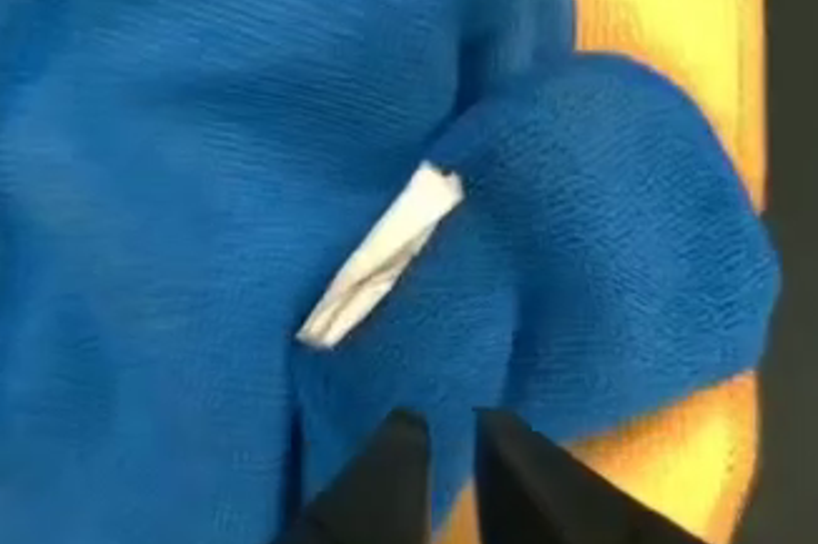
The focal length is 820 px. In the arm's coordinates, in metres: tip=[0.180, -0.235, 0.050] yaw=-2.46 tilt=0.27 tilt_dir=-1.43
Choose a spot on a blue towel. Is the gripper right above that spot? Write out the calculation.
Blue towel: pixel (257, 26)
Going straight down, the gripper lands at: (404, 392)
Gap right in the image ≈ -0.025 m
Gap up in the image ≈ 0.063 m
Image right, in the arm's axes = (cos(yaw), sin(yaw)) = (cos(-2.46), sin(-2.46)) = (-0.777, -0.630)
Image up, in the arm's axes = (-sin(yaw), cos(yaw)) = (0.630, -0.777)
Move = gap right × image right + gap up × image up = -0.025 × (-0.777, -0.630) + 0.063 × (0.630, -0.777) = (0.059, -0.033) m
Target = tip + move = (0.180, -0.235) + (0.059, -0.033) = (0.239, -0.268) m
Distance to move = √(0.059² + (-0.033)²) = 0.068 m
Lined up (within 0.02 m)? 0.068 ≥ 0.02, so no
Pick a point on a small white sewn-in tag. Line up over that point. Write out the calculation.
Small white sewn-in tag: pixel (390, 246)
Going straight down, the gripper lands at: (404, 392)
Gap right in the image ≈ -0.003 m
Gap up in the image ≈ 0.027 m
Image right, in the arm's axes = (cos(yaw), sin(yaw)) = (cos(-2.46), sin(-2.46)) = (-0.777, -0.630)
Image up, in the arm's axes = (-sin(yaw), cos(yaw)) = (0.630, -0.777)
Move = gap right × image right + gap up × image up = -0.003 × (-0.777, -0.630) + 0.027 × (0.630, -0.777) = (0.019, -0.019) m
Target = tip + move = (0.180, -0.235) + (0.019, -0.019) = (0.199, -0.254) m
Distance to move = √(0.019² + (-0.019)²) = 0.027 m
Lined up before moving (within 0.02 m)? 0.027 ≥ 0.02, so no
